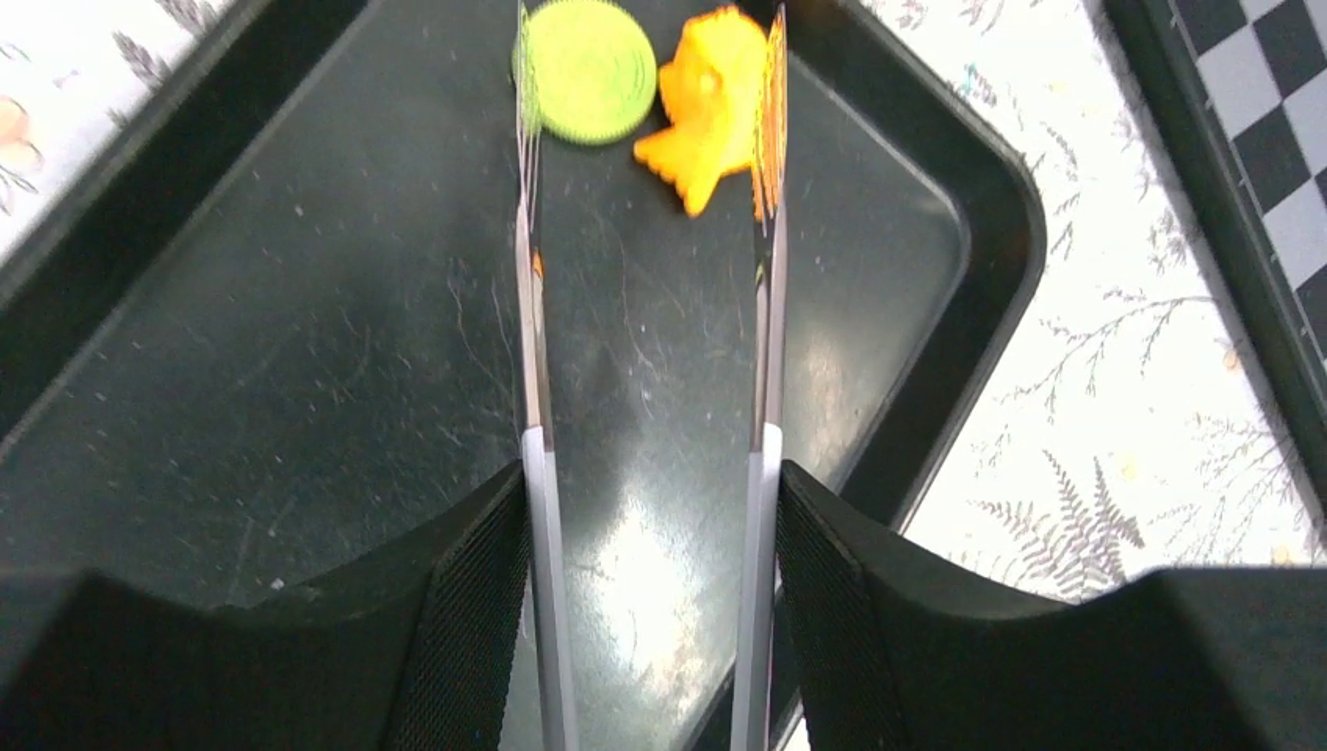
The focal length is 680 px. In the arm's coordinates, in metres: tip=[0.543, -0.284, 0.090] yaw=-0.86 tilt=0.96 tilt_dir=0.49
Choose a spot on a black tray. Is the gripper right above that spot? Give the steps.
Black tray: pixel (260, 285)
Going straight down, the gripper lands at: (593, 451)
Offset right in the image ≈ -0.096 m
Offset up in the image ≈ 0.047 m
Image right, in the arm's axes = (cos(yaw), sin(yaw)) = (cos(-0.86), sin(-0.86)) = (0.652, -0.758)
Image up, in the arm's axes = (-sin(yaw), cos(yaw)) = (0.758, 0.652)
Move = offset right × image right + offset up × image up = -0.096 × (0.652, -0.758) + 0.047 × (0.758, 0.652) = (-0.027, 0.103) m
New position = tip + move = (0.543, -0.284) + (-0.027, 0.103) = (0.516, -0.181) m
Distance to move = √((-0.027)² + 0.103²) = 0.106 m
Lined up (within 0.02 m)? 0.106 ≥ 0.02, so no
